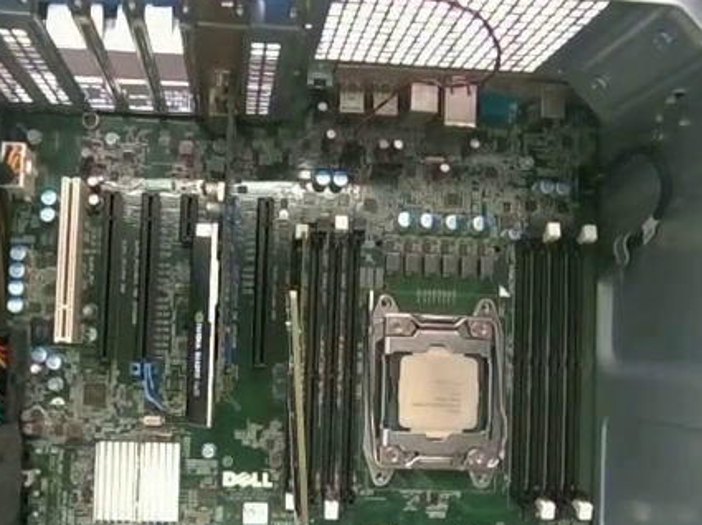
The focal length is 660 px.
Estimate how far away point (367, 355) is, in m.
0.35
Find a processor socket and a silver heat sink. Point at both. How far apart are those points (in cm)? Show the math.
Processor socket: pixel (433, 395), depth ≈ 35.1 cm
Silver heat sink: pixel (136, 481), depth ≈ 34.0 cm
Gap in the image plane ≈ 16.3 cm
Depth gap = 35.1 - 34.0 = 1.1 cm
Straight-line distance = sqrt(gap in the image plane^2 + depth gap^2) = sqrt(16.3^2 + 1.1^2) = 16.3 cm
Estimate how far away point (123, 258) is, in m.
0.35
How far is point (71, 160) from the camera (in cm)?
35.2
